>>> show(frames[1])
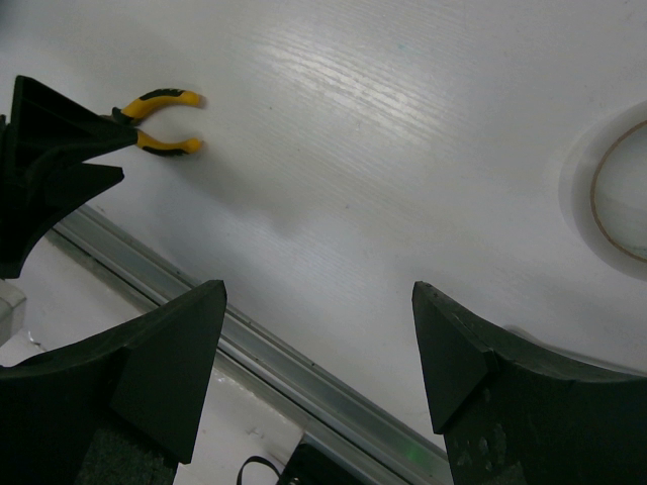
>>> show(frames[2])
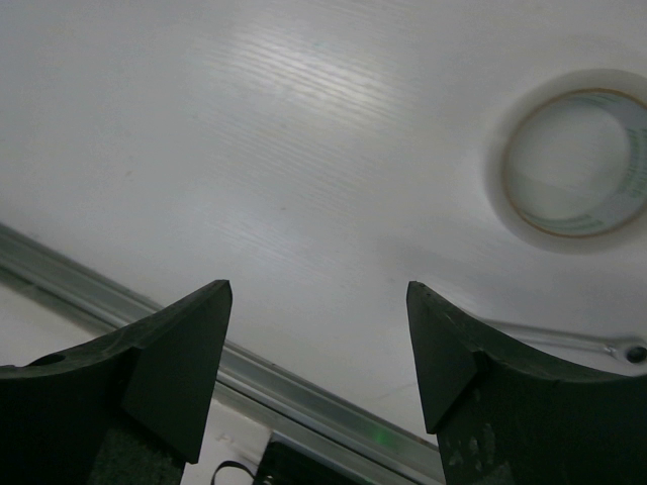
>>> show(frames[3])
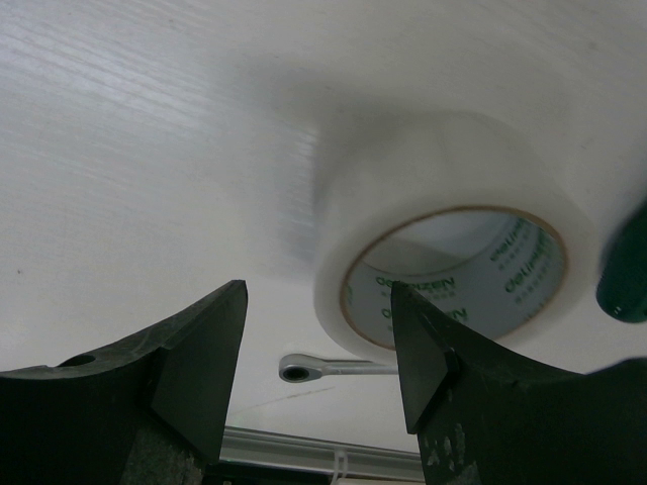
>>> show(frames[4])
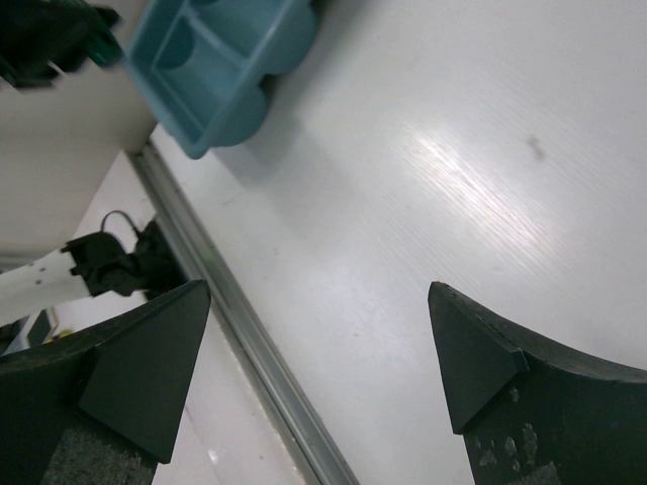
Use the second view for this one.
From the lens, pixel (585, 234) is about 25.6 cm away.
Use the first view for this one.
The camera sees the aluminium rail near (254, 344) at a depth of 36.8 cm.
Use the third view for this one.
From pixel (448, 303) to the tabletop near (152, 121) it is 14.5 cm.
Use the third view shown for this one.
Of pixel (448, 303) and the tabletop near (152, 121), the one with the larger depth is pixel (448, 303).
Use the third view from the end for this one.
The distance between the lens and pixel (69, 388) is 5.9 cm.
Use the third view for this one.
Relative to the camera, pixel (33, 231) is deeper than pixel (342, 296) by 2.8 cm.
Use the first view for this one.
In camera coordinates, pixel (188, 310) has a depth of 11.3 cm.
